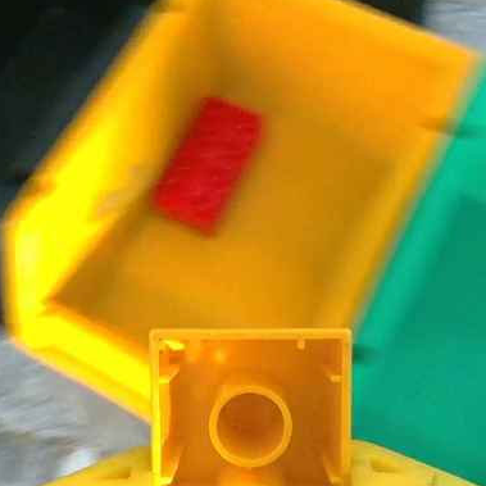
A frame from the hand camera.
Operator: Should the camera swing right or left to bring the yellow container at column 357, row 90 toward the centre of the view?
Robot: right
Operator: Compared with panning right, does panning the camera left carry more or less chance of the yellow container at column 357, row 90 blocking the middle of the view?
Robot: less
